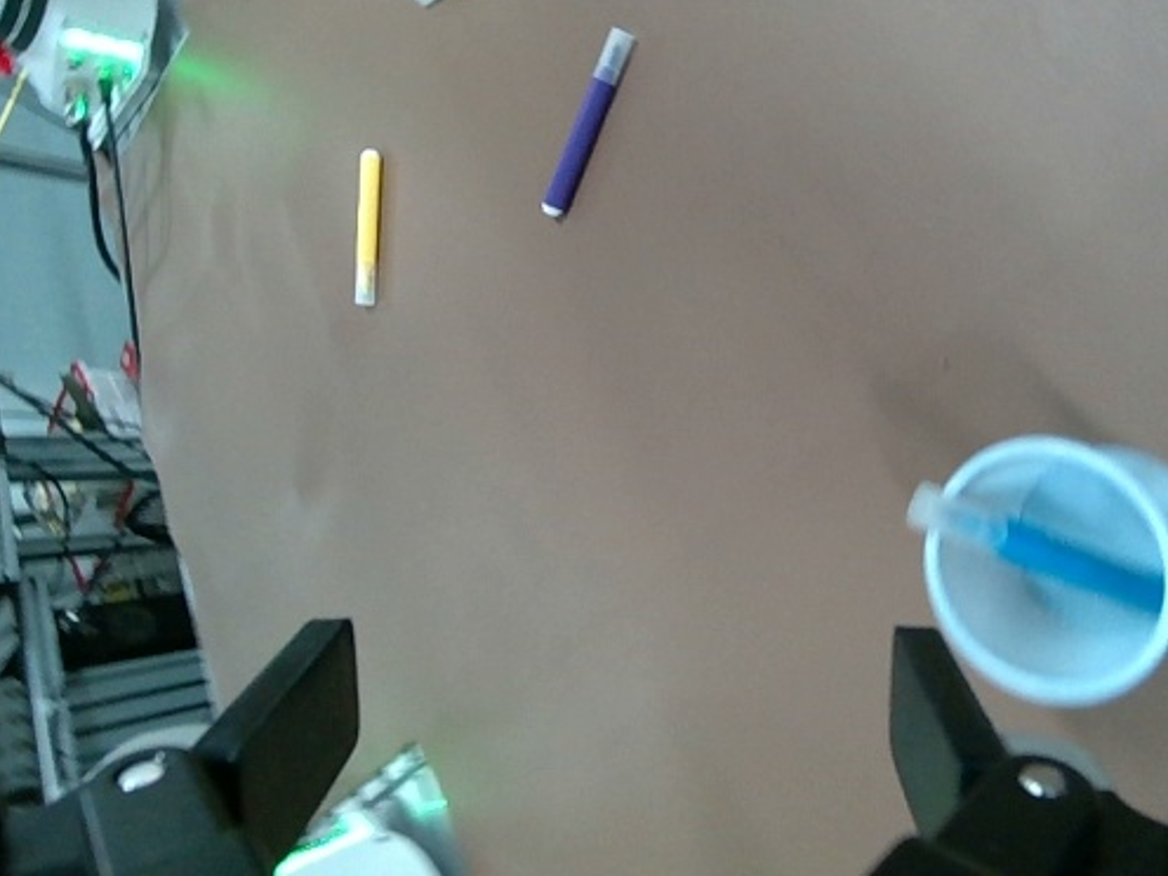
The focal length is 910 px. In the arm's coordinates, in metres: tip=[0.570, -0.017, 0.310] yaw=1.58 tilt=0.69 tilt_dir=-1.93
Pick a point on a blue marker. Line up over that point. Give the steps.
Blue marker: pixel (1074, 556)
Going straight down, the gripper lands at: (1080, 503)
Gap right in the image ≈ 0.011 m
Gap up in the image ≈ -0.016 m
Image right, in the arm's axes = (cos(yaw), sin(yaw)) = (cos(1.58), sin(1.58)) = (-0.009, 1.000)
Image up, in the arm's axes = (-sin(yaw), cos(yaw)) = (-1.000, -0.009)
Move = gap right · image right + gap up · image up = 0.011 · (-0.009, 1.000) + (-0.016) · (-1.000, -0.009) = (0.016, 0.011) m
New position = tip + move = (0.570, -0.017) + (0.016, 0.011) = (0.586, -0.006) m
Distance to move = √(0.016² + 0.011²) = 0.019 m
Lined up to begin with (within 0.02 m)? 0.019 < 0.02, so yes
